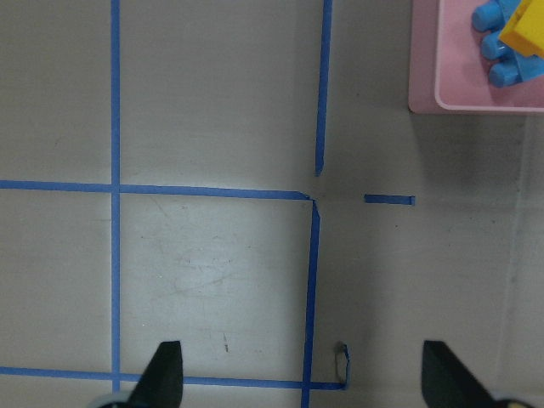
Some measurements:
- Which direction, left or right, aligns the end effector with the blue block?
(A) right
(B) left
- (A)
- From the gripper's perspective, how far above or below its aim is the blue block?
(A) down 173 millimeters
(B) up 173 millimeters
- (B)
- Tell me the distance between the camera and the blue block.
(A) 198 millimeters
(B) 419 millimeters
- (B)
